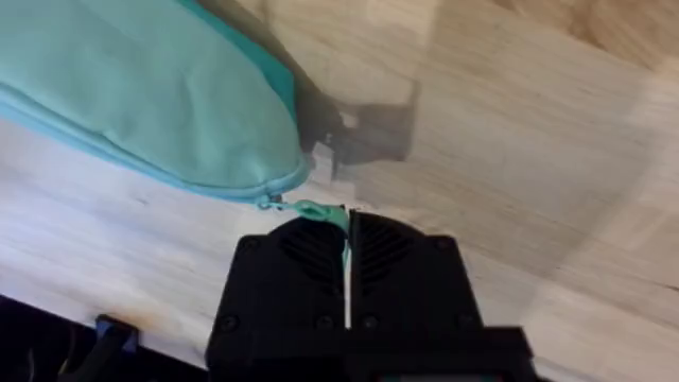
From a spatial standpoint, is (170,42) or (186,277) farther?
(186,277)

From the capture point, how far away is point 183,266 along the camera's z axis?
1.094 feet

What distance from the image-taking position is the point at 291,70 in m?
0.206

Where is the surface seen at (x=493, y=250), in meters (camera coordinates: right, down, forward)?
(0.099, 0.044, 0.256)

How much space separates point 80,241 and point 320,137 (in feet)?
0.842

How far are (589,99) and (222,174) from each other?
0.178 meters

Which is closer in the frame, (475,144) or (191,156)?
(191,156)

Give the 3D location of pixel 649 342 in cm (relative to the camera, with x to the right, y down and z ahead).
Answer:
(22.1, 11.4, 28.0)

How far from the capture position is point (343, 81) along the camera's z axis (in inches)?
8.05

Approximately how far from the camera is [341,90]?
8.20 inches

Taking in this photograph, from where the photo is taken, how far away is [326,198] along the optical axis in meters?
0.257

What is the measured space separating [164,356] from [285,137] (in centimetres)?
38.4

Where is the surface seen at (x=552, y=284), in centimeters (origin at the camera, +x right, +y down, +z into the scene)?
(14.2, 6.8, 26.5)

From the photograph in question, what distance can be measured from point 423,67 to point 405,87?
14 mm

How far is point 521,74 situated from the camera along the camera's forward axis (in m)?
0.186

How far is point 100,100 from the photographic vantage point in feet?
0.541

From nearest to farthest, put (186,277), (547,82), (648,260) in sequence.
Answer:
(547,82), (648,260), (186,277)

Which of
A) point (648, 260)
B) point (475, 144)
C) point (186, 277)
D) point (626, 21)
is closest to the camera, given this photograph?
point (626, 21)

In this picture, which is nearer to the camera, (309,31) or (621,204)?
(309,31)

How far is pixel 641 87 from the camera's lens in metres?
0.179

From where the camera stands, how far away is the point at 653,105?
0.183 m

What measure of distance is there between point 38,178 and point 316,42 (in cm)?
25.4

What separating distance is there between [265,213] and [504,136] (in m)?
0.163
